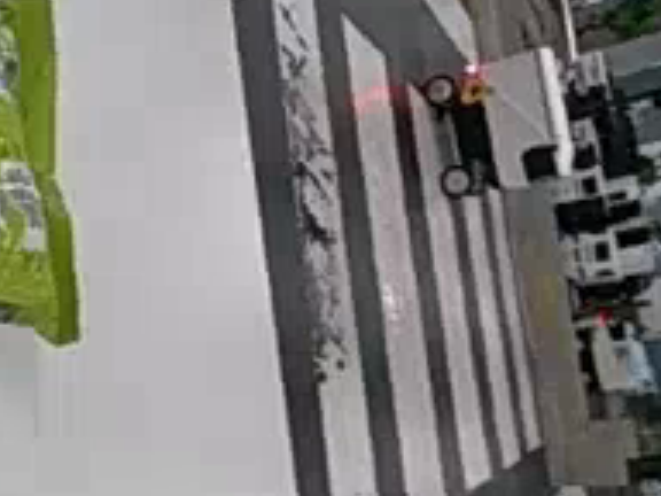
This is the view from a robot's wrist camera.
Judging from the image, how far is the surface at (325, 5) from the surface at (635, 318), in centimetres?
approx 752.3 centimetres
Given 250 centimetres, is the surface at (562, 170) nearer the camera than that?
No.
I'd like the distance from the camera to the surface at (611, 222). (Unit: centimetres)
883.4 centimetres from the camera.
